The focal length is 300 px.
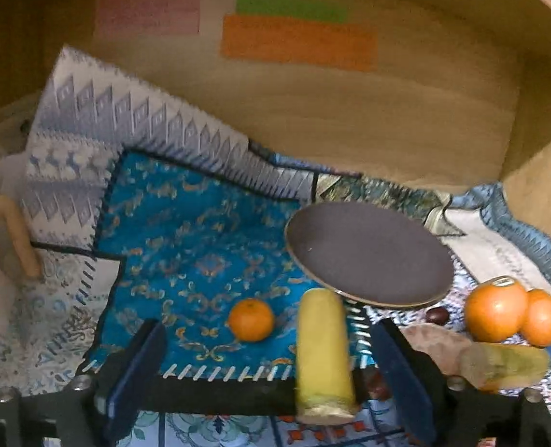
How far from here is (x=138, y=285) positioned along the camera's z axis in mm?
247

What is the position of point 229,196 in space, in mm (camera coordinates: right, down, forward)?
(-49, -30, 315)

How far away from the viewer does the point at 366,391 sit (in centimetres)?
17.5

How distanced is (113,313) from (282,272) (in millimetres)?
163

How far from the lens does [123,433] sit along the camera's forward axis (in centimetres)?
5.9

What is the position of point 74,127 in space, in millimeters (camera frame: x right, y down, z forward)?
(-156, -79, 185)

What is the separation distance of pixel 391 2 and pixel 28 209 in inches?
19.38

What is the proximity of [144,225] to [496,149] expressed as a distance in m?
0.585

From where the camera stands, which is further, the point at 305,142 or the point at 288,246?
the point at 305,142

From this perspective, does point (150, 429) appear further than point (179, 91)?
No

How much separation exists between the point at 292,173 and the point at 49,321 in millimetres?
340

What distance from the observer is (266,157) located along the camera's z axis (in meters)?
0.375

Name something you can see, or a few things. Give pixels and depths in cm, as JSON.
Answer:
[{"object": "dark round plate", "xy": [369, 257], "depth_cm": 31.3}, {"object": "small orange", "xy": [251, 320], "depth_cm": 20.7}, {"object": "small dark fruit", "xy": [437, 315], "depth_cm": 23.1}, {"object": "back wall", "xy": [318, 115], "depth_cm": 38.7}]

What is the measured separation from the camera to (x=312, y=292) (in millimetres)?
229

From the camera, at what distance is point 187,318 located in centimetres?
22.6

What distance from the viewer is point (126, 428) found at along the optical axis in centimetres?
6.1

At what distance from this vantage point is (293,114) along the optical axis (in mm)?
383

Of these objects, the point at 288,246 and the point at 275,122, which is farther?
the point at 275,122
